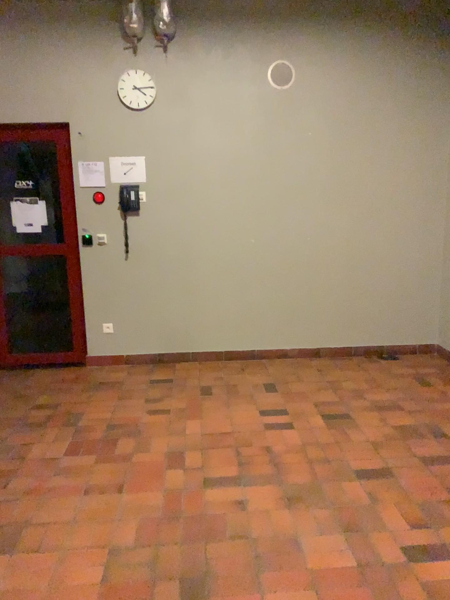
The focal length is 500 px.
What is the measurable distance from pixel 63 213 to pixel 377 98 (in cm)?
285

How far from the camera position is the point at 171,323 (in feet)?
14.8

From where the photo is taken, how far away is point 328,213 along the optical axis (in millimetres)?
4391

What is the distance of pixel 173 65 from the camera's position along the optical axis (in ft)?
13.4

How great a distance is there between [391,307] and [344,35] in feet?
7.78

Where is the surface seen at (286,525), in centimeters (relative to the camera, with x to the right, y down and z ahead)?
(28, 105, 226)

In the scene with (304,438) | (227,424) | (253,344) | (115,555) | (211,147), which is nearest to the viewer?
(115,555)

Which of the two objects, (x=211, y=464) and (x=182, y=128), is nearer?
(x=211, y=464)

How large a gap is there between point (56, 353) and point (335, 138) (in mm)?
3139

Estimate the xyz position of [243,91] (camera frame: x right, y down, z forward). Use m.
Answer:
(0.16, -1.68, 4.16)

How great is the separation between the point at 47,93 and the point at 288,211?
2229mm

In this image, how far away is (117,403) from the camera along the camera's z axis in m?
3.64

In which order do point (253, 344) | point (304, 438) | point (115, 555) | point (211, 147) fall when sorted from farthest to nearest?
1. point (253, 344)
2. point (211, 147)
3. point (304, 438)
4. point (115, 555)

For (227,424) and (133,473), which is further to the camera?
(227,424)

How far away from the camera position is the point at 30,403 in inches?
144

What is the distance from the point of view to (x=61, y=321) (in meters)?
4.62

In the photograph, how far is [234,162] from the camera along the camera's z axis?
4270mm

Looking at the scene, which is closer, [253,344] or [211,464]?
[211,464]

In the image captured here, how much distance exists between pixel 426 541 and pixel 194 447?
1353mm

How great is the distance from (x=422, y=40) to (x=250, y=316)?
275cm

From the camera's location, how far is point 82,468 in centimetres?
276

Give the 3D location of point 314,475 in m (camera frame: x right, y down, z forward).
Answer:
(0.48, 0.97, 2.65)

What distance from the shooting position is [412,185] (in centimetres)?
439
